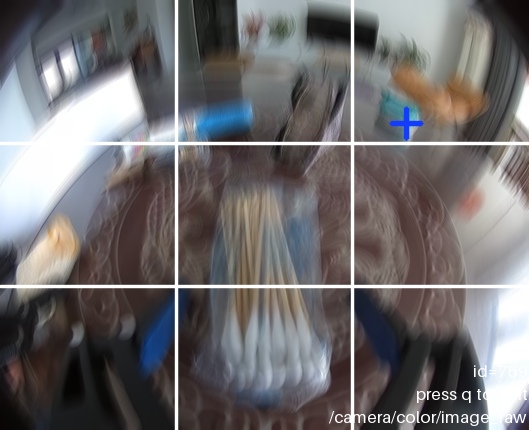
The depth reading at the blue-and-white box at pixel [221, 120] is 0.178 m.
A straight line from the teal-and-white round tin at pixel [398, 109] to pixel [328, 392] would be 0.349 m long.
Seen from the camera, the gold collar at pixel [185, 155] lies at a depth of 0.157 m.
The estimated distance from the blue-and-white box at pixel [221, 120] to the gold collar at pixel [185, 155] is 0.054 m.
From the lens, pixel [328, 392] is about 0.083 m away.
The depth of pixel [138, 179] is 0.175 m.
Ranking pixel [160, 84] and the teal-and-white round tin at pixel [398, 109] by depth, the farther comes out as pixel [160, 84].
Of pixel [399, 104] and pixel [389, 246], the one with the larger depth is pixel [399, 104].
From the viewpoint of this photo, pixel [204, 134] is 0.181 m away.
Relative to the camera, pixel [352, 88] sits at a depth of 1.678 m.
